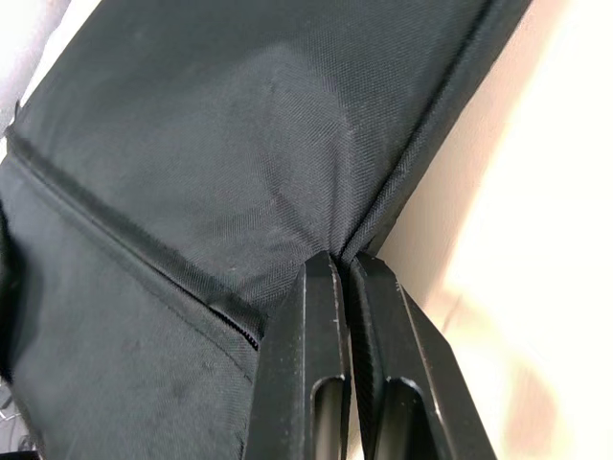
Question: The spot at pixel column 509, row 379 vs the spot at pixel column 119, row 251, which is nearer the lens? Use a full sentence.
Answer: In this photo, of the spot at pixel column 509, row 379 and the spot at pixel column 119, row 251, the one closer to the camera is the spot at pixel column 509, row 379.

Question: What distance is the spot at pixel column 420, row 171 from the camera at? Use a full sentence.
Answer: In this image, the depth of the spot at pixel column 420, row 171 is roughly 9.5 cm.

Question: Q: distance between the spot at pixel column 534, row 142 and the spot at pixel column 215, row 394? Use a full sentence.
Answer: The distance of the spot at pixel column 534, row 142 from the spot at pixel column 215, row 394 is about 12.2 cm.

